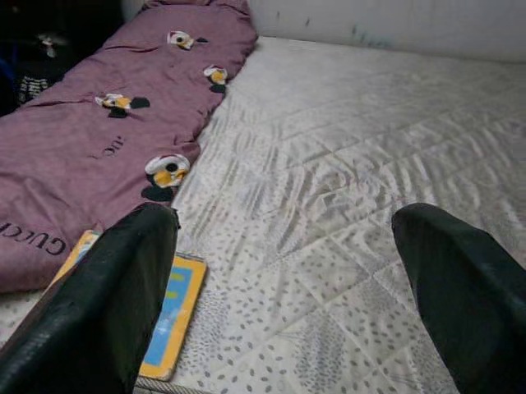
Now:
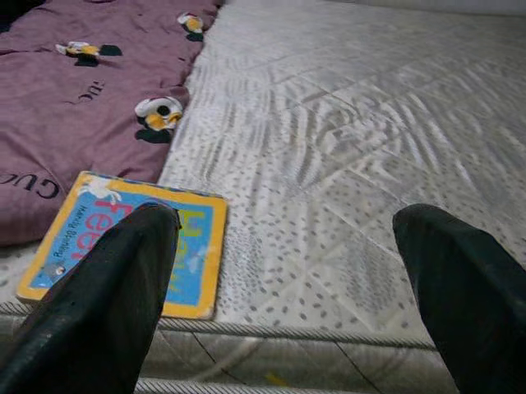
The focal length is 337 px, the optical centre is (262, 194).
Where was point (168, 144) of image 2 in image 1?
[169, 202]
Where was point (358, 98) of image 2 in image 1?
[359, 159]
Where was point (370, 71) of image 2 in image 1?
[378, 129]
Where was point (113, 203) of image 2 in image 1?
hidden
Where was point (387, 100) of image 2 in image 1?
[388, 163]
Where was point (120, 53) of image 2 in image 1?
[148, 105]
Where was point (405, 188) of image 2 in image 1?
[381, 264]
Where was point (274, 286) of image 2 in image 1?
[231, 355]
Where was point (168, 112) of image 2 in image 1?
[175, 169]
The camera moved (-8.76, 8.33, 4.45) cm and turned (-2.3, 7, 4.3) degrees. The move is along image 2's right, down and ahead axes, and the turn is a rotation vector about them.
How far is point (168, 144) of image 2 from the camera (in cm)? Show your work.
Match in image 1: (169, 202)
Lens distortion: small
Without the rotation = (169, 202) rotated by (2.3, -7, -4.3) degrees = (123, 197)
Shift in y = 197 - 144 = 53 px
Pixels from centre = 197 - 194 = 3 px
Depth = (focal length × move down - pixels from centre × move ahead) / shift = (337 × 8.33 - 3 × 4.45) / 53 = (2807.21 - 13.35) / 53 = 2793.86 / 53 = 52.7 cm
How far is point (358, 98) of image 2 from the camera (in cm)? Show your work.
Match in image 1: (359, 159)
Lens distortion: small
Without the rotation = (359, 159) rotated by (2.3, -7, -4.3) degrees = (313, 141)
Shift in x = 313 - 358 = -45 px
Pixels from centre = 313 - 262 = 51 px
Depth = (focal length × move right - pixels from centre × move ahead) / shift = (337 × (-8.76) - 51 × 4.45) / (-45) = (-2952.12 - 226.95) / (-45) = -3179.07 / (-45) = 70.6 cm
